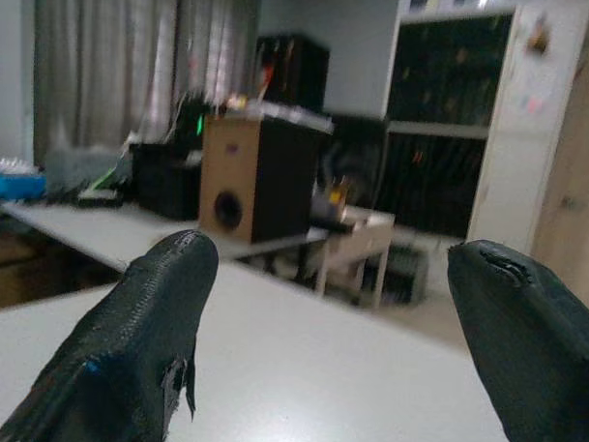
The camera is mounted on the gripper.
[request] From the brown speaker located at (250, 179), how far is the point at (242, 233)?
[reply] approx. 5.8 inches
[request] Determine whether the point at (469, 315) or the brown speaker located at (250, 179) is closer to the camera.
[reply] the point at (469, 315)
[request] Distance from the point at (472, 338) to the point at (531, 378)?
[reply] approx. 0.8 inches
